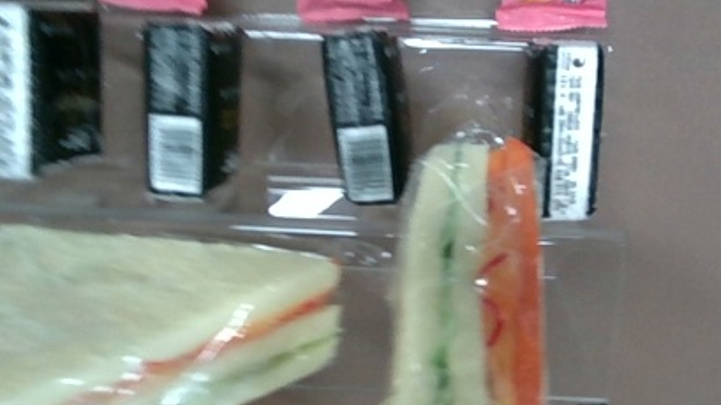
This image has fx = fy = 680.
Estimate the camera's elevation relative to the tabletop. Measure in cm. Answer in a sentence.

The camera is at 42 centimeters.

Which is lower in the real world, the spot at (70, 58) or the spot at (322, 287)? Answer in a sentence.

The spot at (70, 58) is lower.

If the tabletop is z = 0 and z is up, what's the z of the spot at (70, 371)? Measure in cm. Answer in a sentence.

Its height is 23 centimeters.

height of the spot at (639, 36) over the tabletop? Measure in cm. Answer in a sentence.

It's 0 centimeters up.

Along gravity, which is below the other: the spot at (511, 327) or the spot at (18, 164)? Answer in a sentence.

It's the spot at (18, 164).

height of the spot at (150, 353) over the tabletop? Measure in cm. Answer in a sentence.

It's 21 centimeters up.

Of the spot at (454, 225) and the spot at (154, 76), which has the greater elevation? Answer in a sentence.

The spot at (454, 225) is higher.

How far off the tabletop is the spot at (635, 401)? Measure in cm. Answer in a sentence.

Its height is 0 centimeters.

